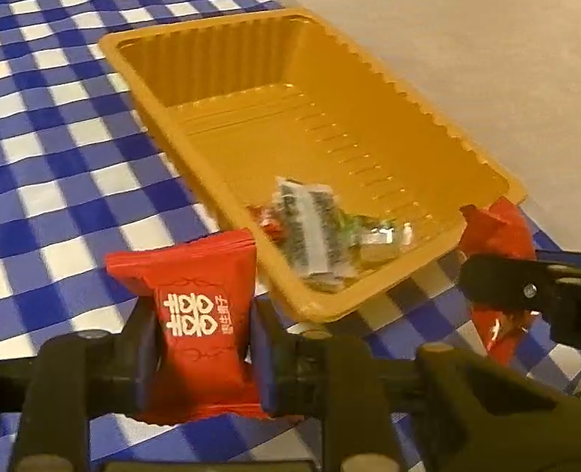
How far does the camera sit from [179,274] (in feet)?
0.418

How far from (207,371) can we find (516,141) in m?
0.417

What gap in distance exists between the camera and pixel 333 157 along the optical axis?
453 mm

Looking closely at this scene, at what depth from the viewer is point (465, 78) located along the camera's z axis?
481 mm

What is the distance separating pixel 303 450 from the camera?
0.284 m

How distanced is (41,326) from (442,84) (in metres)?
0.405

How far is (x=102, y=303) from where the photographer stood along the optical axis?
311mm

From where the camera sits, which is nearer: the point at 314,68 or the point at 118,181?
the point at 118,181

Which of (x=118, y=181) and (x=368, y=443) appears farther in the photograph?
(x=118, y=181)

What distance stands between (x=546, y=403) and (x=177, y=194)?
331 mm

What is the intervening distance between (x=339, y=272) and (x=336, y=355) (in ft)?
0.829

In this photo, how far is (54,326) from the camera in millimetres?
292

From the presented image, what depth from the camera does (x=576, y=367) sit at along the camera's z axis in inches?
14.67

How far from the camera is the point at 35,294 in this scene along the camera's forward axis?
301 millimetres

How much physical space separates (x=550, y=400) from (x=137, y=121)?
0.398 meters

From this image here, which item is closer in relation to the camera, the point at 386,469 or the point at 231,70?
the point at 386,469

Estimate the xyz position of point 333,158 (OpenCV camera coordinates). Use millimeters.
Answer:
(35, -63, 453)

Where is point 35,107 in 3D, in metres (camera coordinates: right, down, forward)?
(-0.204, -0.102, 0.407)

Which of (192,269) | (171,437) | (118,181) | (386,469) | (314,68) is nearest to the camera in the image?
(386,469)

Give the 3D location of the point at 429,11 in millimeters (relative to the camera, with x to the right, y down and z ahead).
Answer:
(135, -205, 482)

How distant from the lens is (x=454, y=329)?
0.365m

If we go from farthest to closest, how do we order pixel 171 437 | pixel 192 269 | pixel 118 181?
pixel 118 181
pixel 171 437
pixel 192 269

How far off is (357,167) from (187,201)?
148 millimetres
